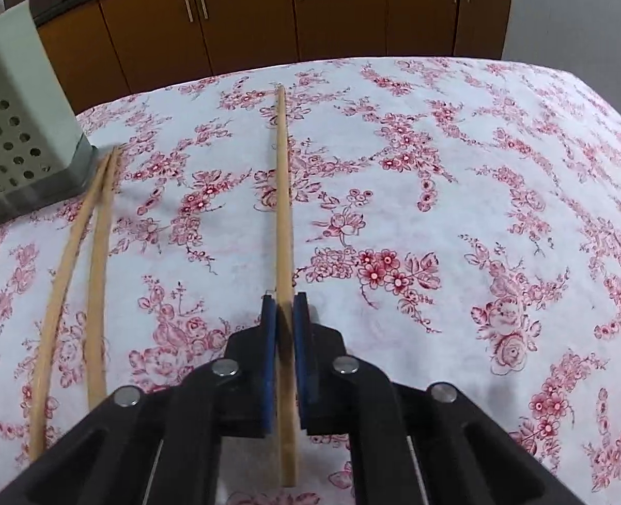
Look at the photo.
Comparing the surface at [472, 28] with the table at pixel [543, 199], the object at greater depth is the surface at [472, 28].
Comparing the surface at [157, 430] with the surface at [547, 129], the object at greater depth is the surface at [547, 129].
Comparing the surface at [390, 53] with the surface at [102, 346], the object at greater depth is the surface at [390, 53].
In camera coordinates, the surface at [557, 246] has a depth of 14.4 centimetres.
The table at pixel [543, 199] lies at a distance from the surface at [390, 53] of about 138.0 centimetres.
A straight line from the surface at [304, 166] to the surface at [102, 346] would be 14.8 centimetres long.
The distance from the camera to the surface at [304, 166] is 18.3 centimetres.
